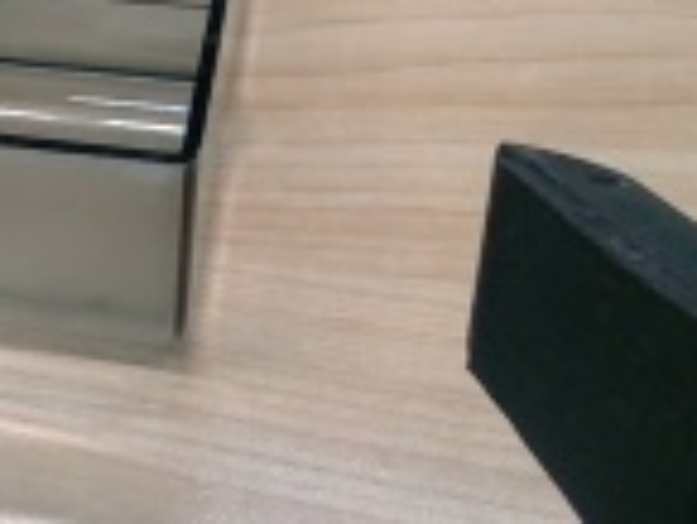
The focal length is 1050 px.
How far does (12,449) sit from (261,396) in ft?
0.119

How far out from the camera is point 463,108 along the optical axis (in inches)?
8.09

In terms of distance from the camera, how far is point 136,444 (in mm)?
144

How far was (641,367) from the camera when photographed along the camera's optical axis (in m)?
0.083

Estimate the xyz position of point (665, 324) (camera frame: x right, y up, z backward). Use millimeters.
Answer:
(21, -4, -80)

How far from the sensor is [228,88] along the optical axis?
20.1cm

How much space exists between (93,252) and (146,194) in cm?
1.6

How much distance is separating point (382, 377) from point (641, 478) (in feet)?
0.254

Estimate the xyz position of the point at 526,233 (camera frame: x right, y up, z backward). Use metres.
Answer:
(0.014, 0.003, -0.096)

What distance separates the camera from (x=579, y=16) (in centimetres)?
23.2

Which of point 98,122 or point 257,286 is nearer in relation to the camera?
point 257,286

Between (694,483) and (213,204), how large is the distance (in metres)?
0.113

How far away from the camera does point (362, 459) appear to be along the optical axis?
14.9 centimetres

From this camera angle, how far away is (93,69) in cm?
20.0

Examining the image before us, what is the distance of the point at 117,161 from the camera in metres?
0.118

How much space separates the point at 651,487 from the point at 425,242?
99 millimetres

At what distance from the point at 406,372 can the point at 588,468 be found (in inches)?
2.80

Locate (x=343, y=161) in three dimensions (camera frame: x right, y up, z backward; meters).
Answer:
(-0.002, 0.018, -0.191)

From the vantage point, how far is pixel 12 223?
13.1 cm

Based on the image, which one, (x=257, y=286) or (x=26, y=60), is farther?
(x=26, y=60)
